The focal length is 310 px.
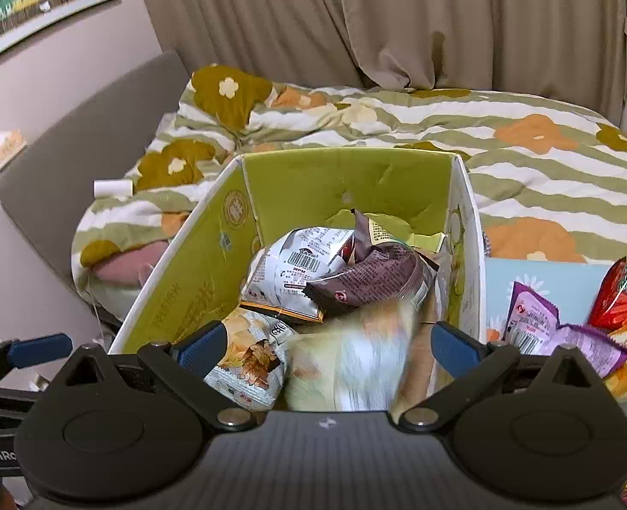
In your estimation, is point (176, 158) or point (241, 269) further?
point (176, 158)

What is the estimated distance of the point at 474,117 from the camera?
0.856 m

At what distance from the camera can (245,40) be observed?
120.9 cm

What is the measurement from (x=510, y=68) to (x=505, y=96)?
246mm

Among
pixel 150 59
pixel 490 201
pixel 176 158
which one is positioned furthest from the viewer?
pixel 150 59

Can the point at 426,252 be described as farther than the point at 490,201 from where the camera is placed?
No

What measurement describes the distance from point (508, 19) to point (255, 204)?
1.293m

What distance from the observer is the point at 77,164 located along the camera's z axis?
86.9cm

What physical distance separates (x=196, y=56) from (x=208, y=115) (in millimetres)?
548

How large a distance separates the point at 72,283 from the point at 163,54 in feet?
3.641

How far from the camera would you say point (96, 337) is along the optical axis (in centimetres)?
103.7

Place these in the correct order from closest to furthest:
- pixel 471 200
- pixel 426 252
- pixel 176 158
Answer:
pixel 471 200 < pixel 426 252 < pixel 176 158

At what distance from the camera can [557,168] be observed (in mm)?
649

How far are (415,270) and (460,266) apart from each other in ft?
0.127

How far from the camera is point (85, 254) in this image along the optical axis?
70.1 cm

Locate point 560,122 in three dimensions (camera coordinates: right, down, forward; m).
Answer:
(0.816, -0.437, 0.748)

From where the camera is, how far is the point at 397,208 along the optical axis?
348 mm

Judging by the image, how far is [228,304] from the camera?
345 millimetres

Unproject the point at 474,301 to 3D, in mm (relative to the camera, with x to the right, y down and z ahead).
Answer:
(105, 31, 189)

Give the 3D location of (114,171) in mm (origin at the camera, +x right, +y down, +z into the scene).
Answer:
(-761, -309, 1012)

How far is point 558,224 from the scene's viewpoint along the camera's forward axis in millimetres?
553

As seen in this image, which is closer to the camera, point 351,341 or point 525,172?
point 351,341

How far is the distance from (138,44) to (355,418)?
1698 mm
